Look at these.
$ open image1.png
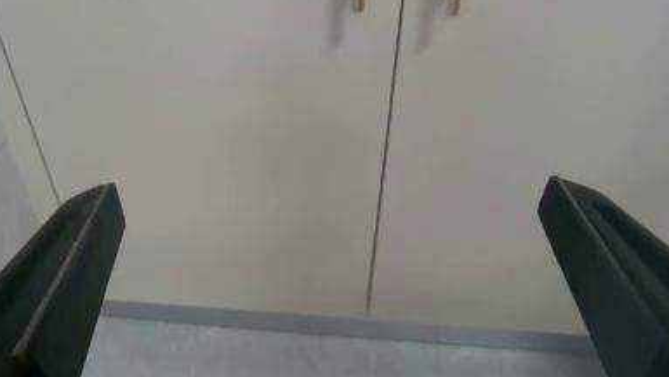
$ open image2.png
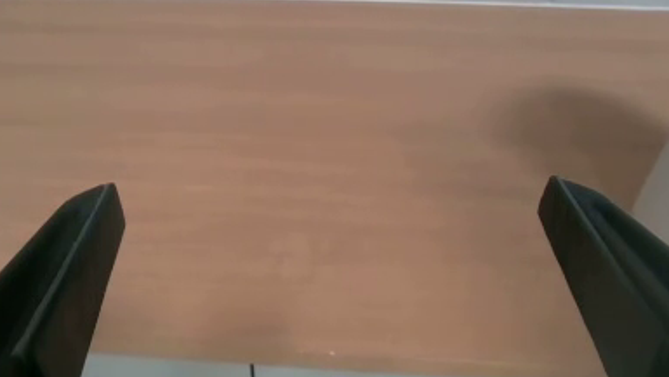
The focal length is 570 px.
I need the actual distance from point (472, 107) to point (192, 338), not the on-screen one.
~39.2 centimeters
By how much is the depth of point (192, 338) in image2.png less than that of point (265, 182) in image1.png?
34.4 centimeters
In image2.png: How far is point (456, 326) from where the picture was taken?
~36.9 centimeters
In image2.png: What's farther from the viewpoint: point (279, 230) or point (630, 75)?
point (630, 75)
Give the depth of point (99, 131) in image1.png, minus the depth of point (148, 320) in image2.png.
28.6 centimeters
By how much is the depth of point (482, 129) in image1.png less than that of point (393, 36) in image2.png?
11.2 centimeters
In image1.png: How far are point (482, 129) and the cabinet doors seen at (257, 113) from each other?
~24.5 centimeters
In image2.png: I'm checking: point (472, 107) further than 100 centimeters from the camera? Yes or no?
no
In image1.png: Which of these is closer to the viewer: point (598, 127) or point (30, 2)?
point (30, 2)
